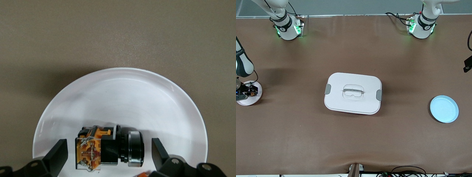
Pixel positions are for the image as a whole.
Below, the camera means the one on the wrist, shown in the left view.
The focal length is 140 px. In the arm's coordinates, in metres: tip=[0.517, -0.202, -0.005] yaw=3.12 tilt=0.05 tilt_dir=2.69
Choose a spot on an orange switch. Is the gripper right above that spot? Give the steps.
Orange switch: pixel (109, 148)
Going straight down, the gripper lands at: (109, 141)
Offset right in the image ≈ 0.001 m
Offset up in the image ≈ 0.005 m, after correcting for the viewing angle (in raw pixels, the point is below the landing spot)
Image right, in the arm's axes = (cos(yaw), sin(yaw)) = (cos(3.12), sin(3.12)) = (-1.000, 0.022)
Image up, in the arm's axes = (-sin(yaw), cos(yaw)) = (-0.022, -1.000)
Move = offset right * image right + offset up * image up = 0.001 * (-1.000, 0.022) + 0.005 * (-0.022, -1.000) = (-0.001, -0.005) m
Goal = tip + move = (0.517, -0.202) + (-0.001, -0.005) = (0.516, -0.207) m
Length of the move = sqrt((-0.001)^2 + (-0.005)^2) = 0.005 m
Lined up (within 0.02 m)? 0.005 < 0.02, so yes
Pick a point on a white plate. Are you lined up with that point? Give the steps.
White plate: pixel (121, 95)
Going straight down, the gripper lands at: (109, 141)
Offset right in the image ≈ 0.015 m
Offset up in the image ≈ 0.053 m
Image right, in the arm's axes = (cos(yaw), sin(yaw)) = (cos(3.12), sin(3.12)) = (-1.000, 0.022)
Image up, in the arm's axes = (-sin(yaw), cos(yaw)) = (-0.022, -1.000)
Move = offset right * image right + offset up * image up = 0.015 * (-1.000, 0.022) + 0.053 * (-0.022, -1.000) = (-0.016, -0.053) m
Goal = tip + move = (0.517, -0.202) + (-0.016, -0.053) = (0.501, -0.255) m
Length of the move = sqrt((-0.016)^2 + (-0.053)^2) = 0.055 m
Lined up (within 0.02 m)? 0.055 >= 0.02, so no
